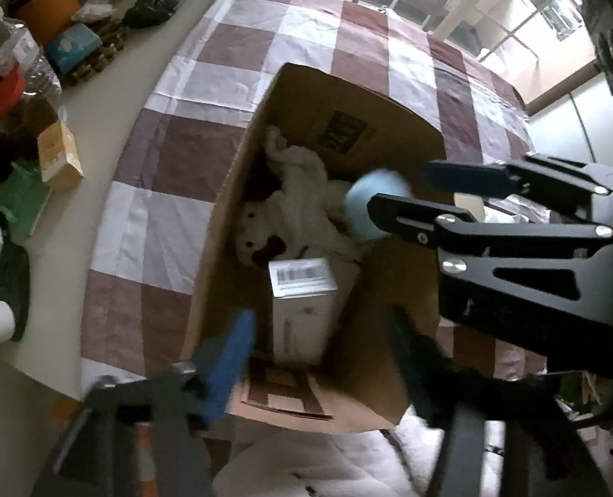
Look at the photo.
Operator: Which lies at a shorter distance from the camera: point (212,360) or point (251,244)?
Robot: point (212,360)
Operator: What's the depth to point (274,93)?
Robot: approx. 197 mm
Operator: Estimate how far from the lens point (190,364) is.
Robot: approx. 82 mm
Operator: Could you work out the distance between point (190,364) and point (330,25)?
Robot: approx. 552 mm
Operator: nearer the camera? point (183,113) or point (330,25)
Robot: point (183,113)
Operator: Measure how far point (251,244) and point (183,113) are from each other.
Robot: approx. 205 mm
